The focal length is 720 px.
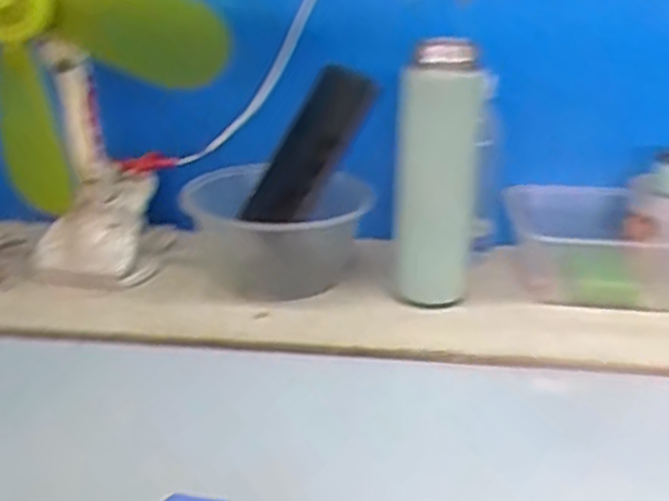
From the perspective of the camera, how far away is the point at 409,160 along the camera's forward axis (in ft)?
1.868

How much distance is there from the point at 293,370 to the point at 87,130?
259 millimetres

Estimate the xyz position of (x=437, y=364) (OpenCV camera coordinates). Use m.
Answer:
(0.081, 0.090, 0.566)

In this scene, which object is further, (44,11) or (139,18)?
(139,18)

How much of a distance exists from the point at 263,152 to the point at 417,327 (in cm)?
21.7

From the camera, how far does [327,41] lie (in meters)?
0.648

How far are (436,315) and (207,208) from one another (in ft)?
0.740

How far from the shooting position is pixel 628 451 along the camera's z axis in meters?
0.618

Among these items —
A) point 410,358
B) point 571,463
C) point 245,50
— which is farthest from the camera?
point 245,50

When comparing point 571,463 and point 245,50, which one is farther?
point 245,50

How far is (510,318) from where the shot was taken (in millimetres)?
606

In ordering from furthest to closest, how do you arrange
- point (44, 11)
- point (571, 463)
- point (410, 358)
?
point (571, 463) > point (410, 358) > point (44, 11)

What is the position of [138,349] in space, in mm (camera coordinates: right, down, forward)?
(-157, 80, 576)

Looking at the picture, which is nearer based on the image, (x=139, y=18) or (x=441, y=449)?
(x=441, y=449)

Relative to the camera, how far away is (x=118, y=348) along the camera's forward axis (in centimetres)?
57.9

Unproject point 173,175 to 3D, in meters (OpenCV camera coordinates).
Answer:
(-0.142, -0.066, 0.634)

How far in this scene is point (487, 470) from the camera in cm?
61.3

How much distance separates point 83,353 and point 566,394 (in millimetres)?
396

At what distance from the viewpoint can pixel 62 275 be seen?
62.9 centimetres

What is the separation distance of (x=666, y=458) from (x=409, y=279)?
10.74 inches

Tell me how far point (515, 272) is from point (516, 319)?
0.215 feet

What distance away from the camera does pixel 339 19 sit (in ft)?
2.121

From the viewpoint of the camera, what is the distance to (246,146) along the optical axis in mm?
651
